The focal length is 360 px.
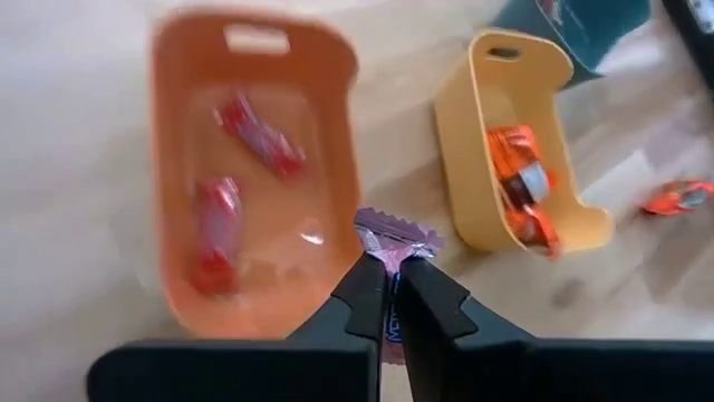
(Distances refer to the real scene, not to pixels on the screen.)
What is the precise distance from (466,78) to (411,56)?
0.270 ft

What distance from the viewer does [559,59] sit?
0.890 feet

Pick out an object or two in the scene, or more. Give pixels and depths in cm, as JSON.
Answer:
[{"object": "purple-wrapped candy", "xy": [393, 237], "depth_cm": 10.7}, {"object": "orange bin", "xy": [251, 168], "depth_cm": 22.5}, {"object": "yellow-orange bin", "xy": [515, 145], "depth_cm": 26.8}]

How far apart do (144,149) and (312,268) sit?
0.12m

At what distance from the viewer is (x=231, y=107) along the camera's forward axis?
0.22 metres

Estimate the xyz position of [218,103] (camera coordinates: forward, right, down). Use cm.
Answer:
(22.0, -8.6, -6.2)

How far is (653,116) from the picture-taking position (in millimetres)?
411

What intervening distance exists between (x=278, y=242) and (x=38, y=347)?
4.87 inches

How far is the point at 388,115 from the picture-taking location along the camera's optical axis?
0.28 meters

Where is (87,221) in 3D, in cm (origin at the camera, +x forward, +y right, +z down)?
(18.9, -14.4, 0.9)

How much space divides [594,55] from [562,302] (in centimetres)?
23.6

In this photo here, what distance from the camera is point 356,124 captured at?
0.863ft

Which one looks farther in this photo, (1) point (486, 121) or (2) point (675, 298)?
(2) point (675, 298)

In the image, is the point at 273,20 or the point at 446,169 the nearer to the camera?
the point at 273,20

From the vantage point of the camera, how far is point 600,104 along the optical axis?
1.245 feet

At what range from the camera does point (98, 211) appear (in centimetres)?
19.2

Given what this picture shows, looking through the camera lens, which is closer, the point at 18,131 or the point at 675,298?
the point at 18,131

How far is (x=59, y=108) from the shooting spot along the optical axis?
197mm
